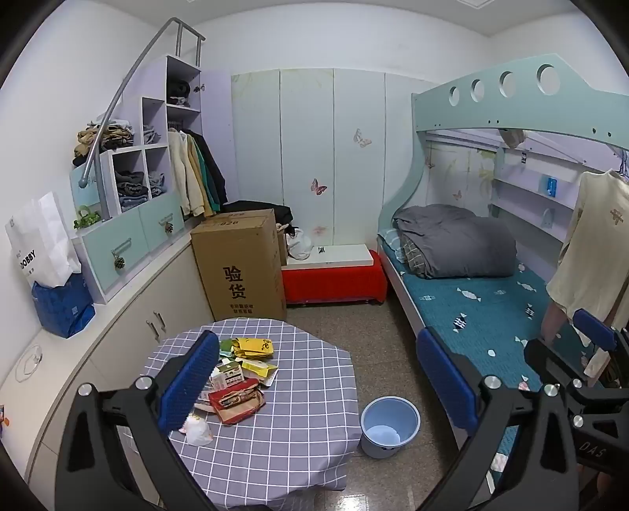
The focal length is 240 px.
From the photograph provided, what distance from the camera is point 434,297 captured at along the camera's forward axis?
123.2 cm

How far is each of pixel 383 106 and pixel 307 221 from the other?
1.120 metres

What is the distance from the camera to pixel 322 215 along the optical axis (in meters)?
1.915

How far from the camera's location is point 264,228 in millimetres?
1246

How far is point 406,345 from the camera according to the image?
146.9 centimetres

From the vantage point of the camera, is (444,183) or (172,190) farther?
(444,183)

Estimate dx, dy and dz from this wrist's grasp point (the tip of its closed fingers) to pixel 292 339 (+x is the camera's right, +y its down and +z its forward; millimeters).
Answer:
(-67, 181, 527)

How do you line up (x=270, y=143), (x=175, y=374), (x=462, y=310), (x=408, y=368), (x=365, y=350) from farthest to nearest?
(x=270, y=143) → (x=365, y=350) → (x=408, y=368) → (x=462, y=310) → (x=175, y=374)

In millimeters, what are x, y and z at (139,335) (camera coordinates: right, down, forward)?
(-721, 299, 758)

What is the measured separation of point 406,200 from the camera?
1.821 metres

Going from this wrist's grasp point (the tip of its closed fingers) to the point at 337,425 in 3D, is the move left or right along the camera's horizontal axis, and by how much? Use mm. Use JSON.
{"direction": "right", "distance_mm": 42}

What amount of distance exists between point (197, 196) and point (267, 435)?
1.336 m

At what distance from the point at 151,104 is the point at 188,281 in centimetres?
109.0

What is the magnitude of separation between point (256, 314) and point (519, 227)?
2.192 metres

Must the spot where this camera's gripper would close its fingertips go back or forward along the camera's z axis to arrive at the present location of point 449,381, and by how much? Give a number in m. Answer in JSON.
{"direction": "back", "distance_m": 0.052}

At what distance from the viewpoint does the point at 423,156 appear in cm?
165.3

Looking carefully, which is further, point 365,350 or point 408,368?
point 365,350

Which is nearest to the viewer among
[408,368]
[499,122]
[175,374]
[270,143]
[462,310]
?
[175,374]

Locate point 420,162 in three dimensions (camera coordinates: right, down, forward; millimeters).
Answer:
(830, -793, 1680)

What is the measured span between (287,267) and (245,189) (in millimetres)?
709

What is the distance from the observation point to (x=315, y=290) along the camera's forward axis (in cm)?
178.7

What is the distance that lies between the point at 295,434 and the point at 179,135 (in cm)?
156.3

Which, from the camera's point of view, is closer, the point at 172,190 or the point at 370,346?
the point at 172,190

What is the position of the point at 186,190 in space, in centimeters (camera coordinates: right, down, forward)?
(-77.4, -42.7, 124.6)

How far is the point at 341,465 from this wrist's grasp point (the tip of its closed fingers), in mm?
456

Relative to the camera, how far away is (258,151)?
1.668 m

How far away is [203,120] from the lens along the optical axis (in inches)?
56.75
